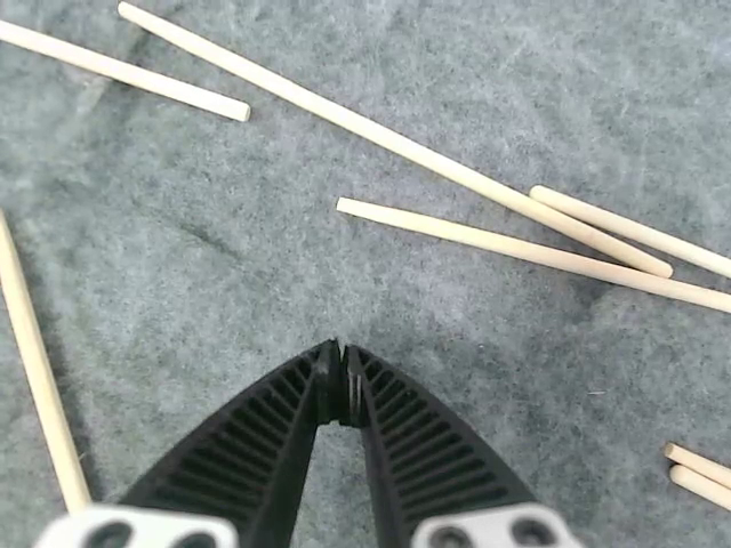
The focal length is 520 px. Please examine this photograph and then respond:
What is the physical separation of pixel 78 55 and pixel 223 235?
2.97 inches

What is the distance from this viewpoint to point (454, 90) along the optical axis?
0.176 meters

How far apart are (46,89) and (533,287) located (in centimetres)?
16.6

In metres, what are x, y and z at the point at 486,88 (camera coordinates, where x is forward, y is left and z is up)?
(0.178, -0.043, 0.062)

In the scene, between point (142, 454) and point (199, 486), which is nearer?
point (199, 486)

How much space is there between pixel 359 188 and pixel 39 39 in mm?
113

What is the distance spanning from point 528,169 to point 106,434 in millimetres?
150

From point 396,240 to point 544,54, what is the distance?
0.087 metres

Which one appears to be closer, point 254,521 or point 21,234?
point 254,521

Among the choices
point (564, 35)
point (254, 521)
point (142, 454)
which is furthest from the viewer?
point (564, 35)

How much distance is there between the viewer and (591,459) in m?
0.152

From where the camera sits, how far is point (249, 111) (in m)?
0.168

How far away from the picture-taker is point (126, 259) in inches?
6.08

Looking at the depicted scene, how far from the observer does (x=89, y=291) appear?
5.96 inches

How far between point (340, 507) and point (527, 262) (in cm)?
9.2

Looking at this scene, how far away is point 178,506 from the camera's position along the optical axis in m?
0.079

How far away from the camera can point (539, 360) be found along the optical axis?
0.516 feet

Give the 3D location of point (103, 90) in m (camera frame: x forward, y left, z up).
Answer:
(0.166, 0.082, 0.057)

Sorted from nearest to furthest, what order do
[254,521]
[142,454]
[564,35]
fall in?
1. [254,521]
2. [142,454]
3. [564,35]

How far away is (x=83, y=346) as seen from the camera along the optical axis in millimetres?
148

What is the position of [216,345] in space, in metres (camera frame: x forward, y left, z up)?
(0.151, 0.042, -0.022)

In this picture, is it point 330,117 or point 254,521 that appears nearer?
point 254,521

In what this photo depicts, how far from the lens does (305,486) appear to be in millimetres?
143
